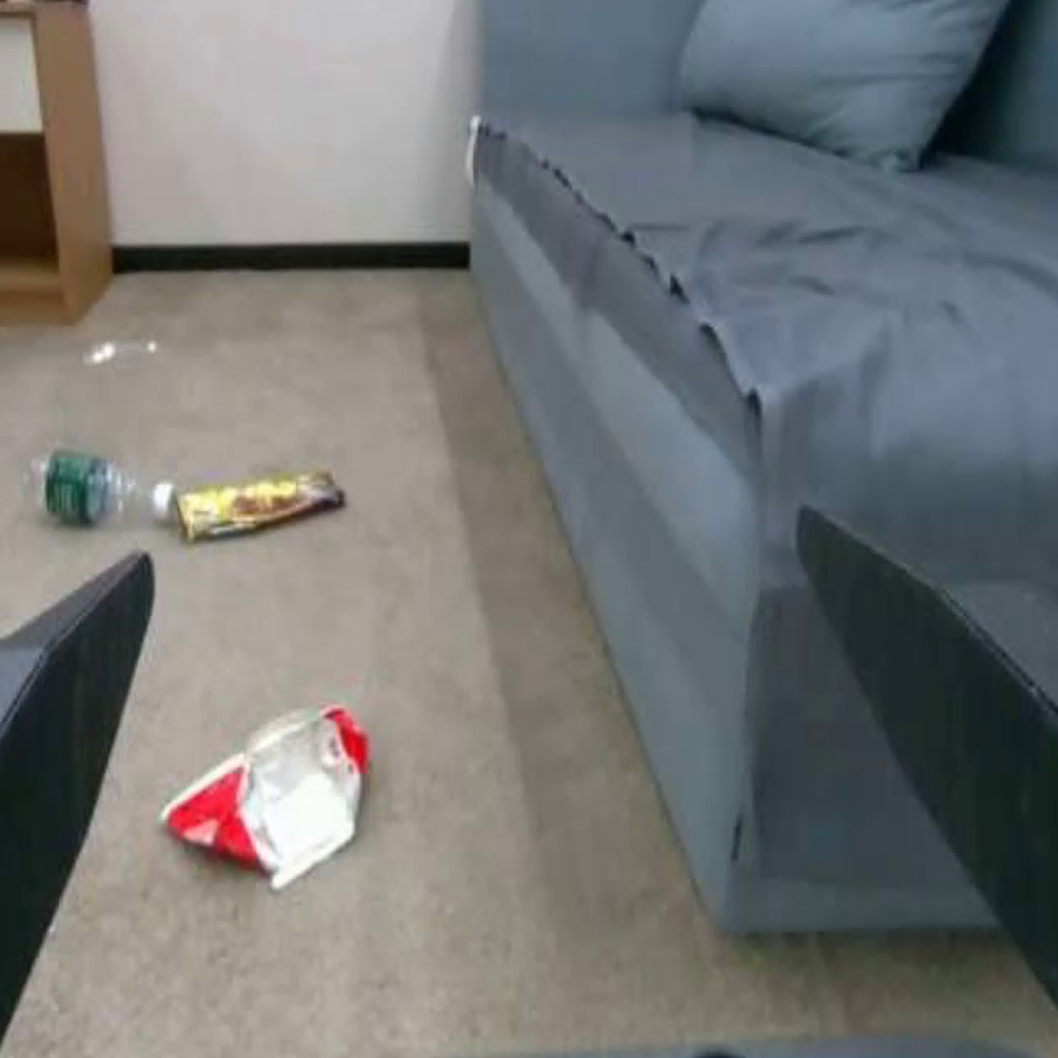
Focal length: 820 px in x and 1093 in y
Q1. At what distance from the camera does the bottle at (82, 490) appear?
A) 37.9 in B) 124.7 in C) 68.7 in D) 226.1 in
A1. A

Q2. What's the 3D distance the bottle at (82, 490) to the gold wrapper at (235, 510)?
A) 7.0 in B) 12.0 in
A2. A

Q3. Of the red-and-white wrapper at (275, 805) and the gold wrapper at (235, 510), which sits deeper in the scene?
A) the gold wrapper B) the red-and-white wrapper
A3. A

